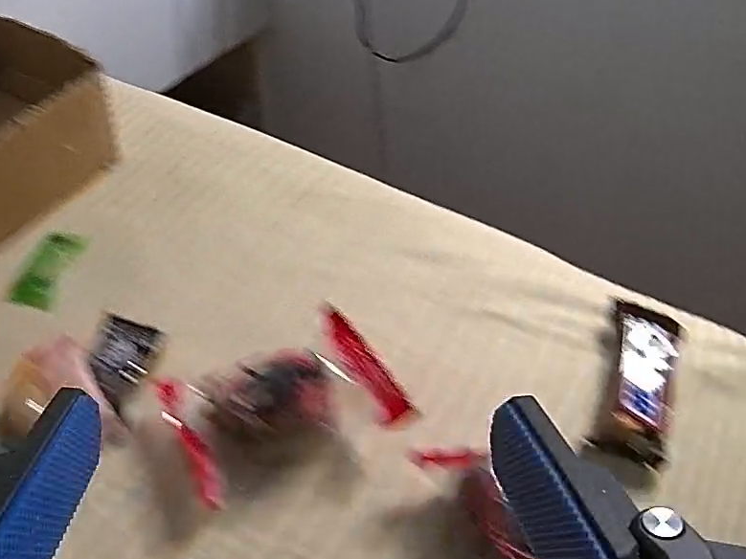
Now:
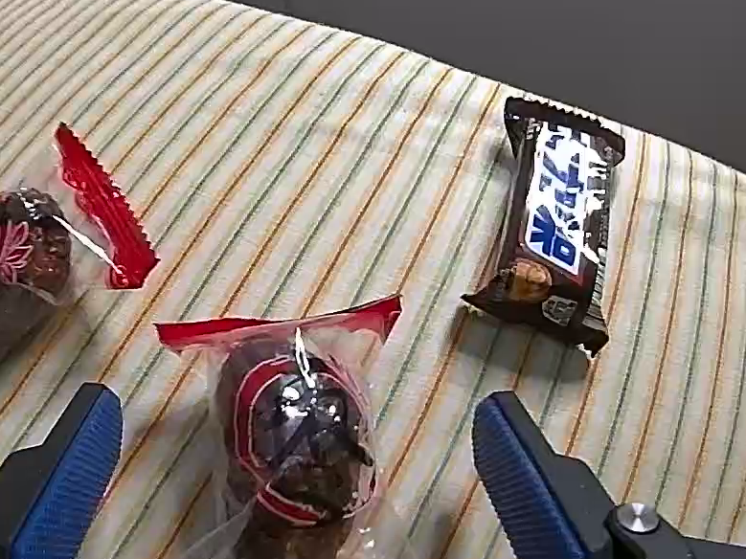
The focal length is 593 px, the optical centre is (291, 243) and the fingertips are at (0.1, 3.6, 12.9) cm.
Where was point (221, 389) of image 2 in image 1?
[464, 491]
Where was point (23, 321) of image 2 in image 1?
[299, 444]
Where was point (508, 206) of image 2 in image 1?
[611, 376]
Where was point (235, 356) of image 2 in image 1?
[474, 471]
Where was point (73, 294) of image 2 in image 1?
[339, 427]
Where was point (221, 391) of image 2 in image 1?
[464, 493]
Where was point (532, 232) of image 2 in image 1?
[626, 394]
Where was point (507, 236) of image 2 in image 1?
[611, 397]
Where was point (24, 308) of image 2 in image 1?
[300, 434]
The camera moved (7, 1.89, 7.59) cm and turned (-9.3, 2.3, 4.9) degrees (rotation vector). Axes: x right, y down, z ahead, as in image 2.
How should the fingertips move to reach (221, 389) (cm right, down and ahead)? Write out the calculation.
Match in image 1: (464, 491)
Lens distortion: too large to triangulate
Estimated depth ≈ 11.3 cm
Right of the camera = (x - centre x) * depth / focal length = (221 - 291) * 11.3 / 593 = -1.3 cm
Down from the camera = (y - centre y) * depth / focal length = (389 - 243) * 11.3 / 593 = 2.8 cm
From the fingertips = (right, down, depth) - fingertips = (-1.3, 2.8, 11.3) - (0.1, 3.6, 12.9) = (-1.4, -0.8, -1.6) cm
Between the fingers? maybe
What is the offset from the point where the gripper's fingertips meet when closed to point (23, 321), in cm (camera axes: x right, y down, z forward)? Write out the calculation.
Match in image 1: (299, 444)
Lens distortion: too large to triangulate
Estimated depth ≈ 14.1 cm
Right of the camera ≈ -6.9 cm
Down from the camera ≈ 2.0 cm
From the fingertips = (right, down, depth) - fingertips = (-6.9, 2.0, 14.1) - (0.1, 3.6, 12.9) = (-7.0, -1.6, 1.2) cm
Between the fingers? no
